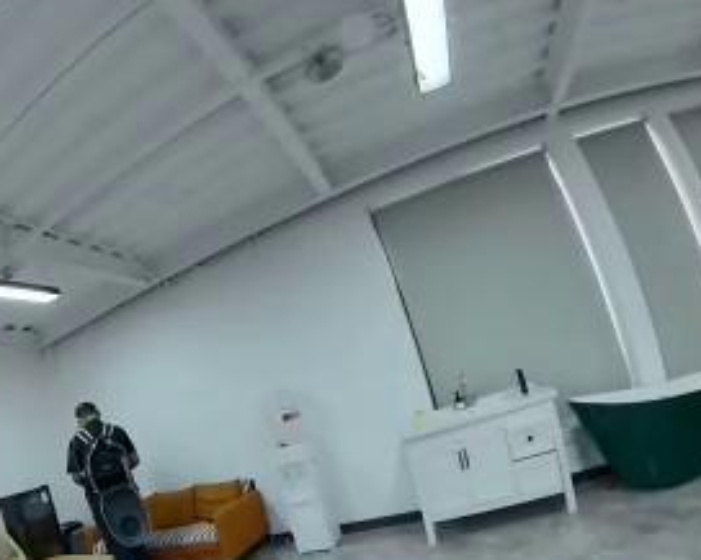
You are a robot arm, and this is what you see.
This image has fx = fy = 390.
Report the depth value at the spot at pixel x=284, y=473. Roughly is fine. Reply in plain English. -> The z-distance from the camera to the spot at pixel x=284, y=473 is 2.7 m.
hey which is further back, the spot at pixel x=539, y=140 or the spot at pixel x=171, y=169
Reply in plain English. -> Of the spot at pixel x=539, y=140 and the spot at pixel x=171, y=169, the one with the larger depth is the spot at pixel x=539, y=140.
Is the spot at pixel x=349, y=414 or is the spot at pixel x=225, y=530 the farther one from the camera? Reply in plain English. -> Of the spot at pixel x=349, y=414 and the spot at pixel x=225, y=530, the camera is farther from the spot at pixel x=349, y=414.
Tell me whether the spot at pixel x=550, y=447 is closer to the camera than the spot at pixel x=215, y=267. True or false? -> true
